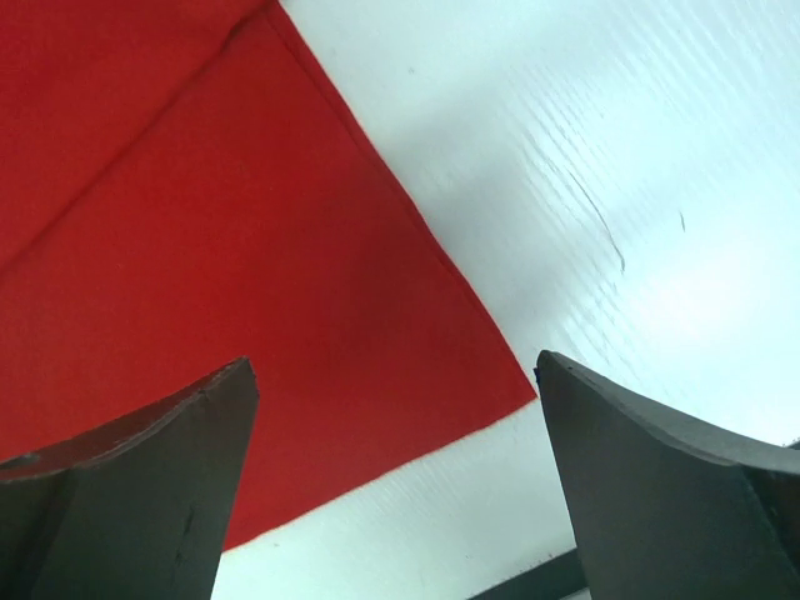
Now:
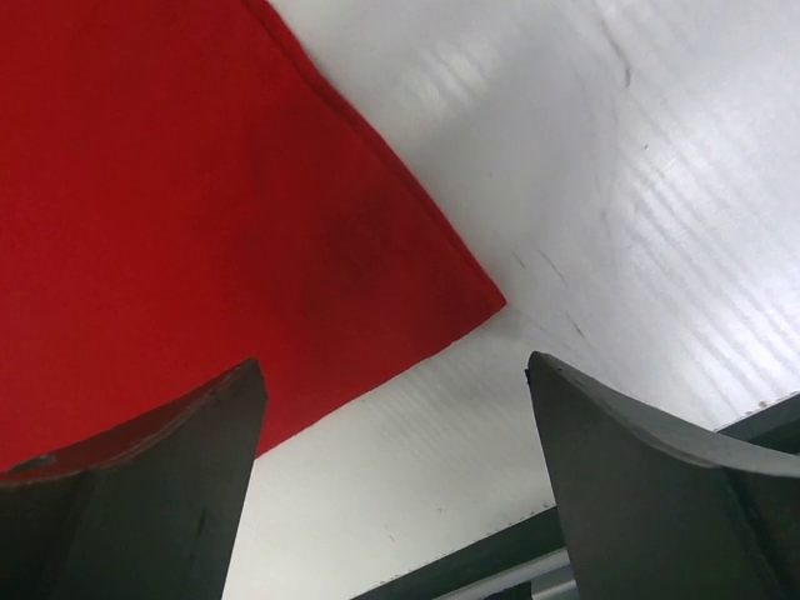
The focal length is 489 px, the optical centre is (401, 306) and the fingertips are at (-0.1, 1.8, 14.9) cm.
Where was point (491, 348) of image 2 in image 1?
[527, 431]
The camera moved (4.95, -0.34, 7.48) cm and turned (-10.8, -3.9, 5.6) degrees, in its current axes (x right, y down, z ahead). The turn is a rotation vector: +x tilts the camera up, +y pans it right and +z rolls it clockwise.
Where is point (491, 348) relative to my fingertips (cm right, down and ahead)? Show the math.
Same point in image 1: (527, 431)
Lens distortion: small
With the camera's turn undone = (527, 431) rotated by (10.8, 3.9, -5.6) degrees = (566, 324)
Disparity in x = 566 − 491 = 75 px
Pixels from centre = 566 − 401 = 165 px
Depth = (focal length × move right − pixels from centre × move ahead) / disparity = (489 × 4.95 − 165 × 7.48) / 75 = (2420.55 − 1234.2) / 75 = 1186.35 / 75 = 15.8 cm
Right of the camera = (x − centre x) × depth / focal length = (491 − 401) × 15.8 / 489 = 2.9 cm
Down from the camera = (y − centre y) × depth / focal length = (348 − 306) × 15.8 / 489 = 1.4 cm
From the fingertips = (right, down, depth) − fingertips = (2.9, 1.4, 15.8) − (-0.1, 1.8, 14.9) = (3.0, -0.4, 0.9) cm
Between the fingers? maybe
